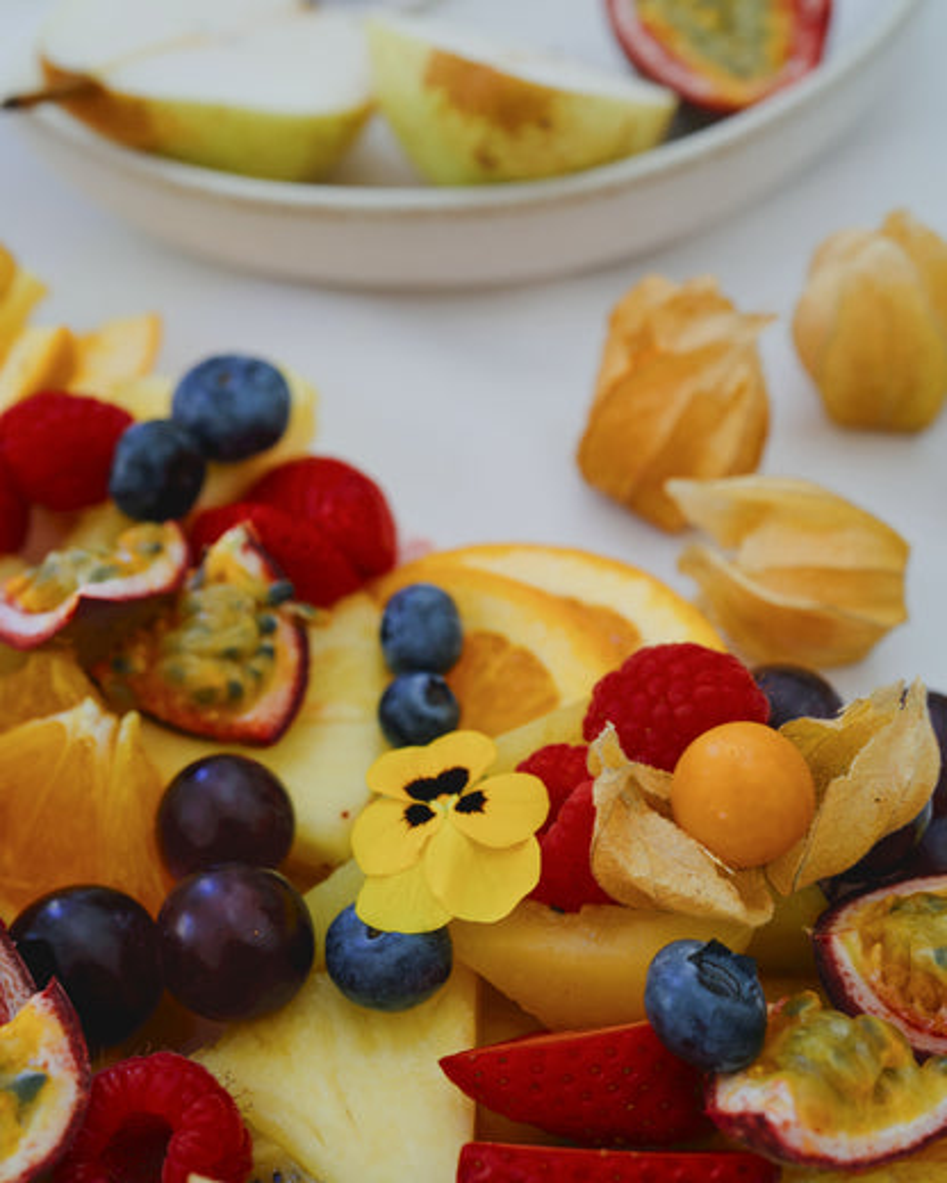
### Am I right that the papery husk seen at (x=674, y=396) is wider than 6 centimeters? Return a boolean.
False

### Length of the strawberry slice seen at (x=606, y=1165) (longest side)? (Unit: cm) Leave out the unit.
3.5

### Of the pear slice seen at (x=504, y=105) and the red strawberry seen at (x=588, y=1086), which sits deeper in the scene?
pear slice

